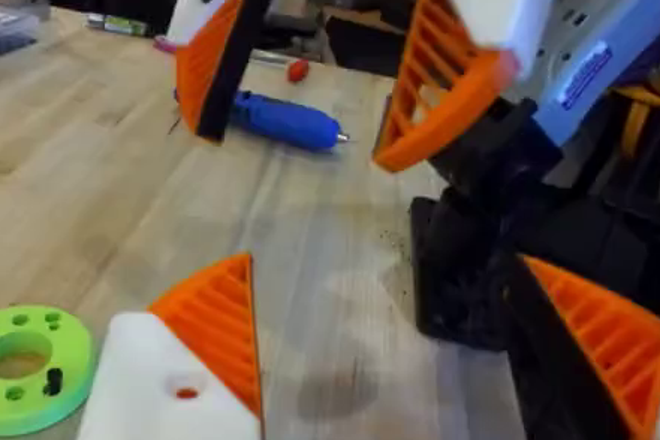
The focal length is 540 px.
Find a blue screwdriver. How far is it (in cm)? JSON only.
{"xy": [282, 118], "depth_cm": 61.9}
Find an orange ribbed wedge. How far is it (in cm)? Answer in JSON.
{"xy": [217, 330], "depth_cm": 15.4}
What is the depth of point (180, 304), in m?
0.162
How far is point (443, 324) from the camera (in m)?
0.416
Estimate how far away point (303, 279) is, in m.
0.451
